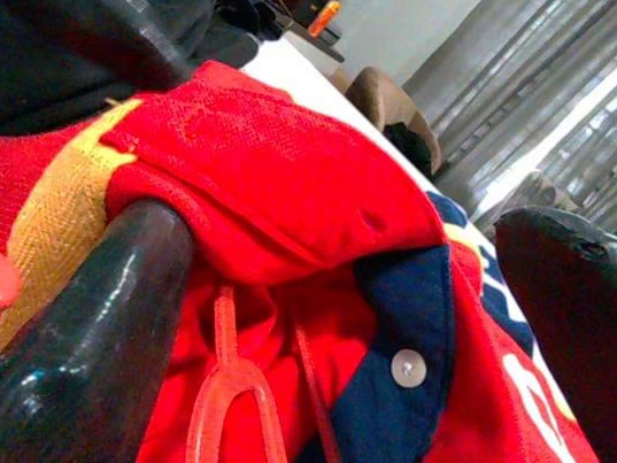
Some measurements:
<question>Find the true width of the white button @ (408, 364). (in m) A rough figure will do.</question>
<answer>0.01 meters.</answer>
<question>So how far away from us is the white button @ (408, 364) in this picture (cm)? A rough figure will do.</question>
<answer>15 centimeters.</answer>
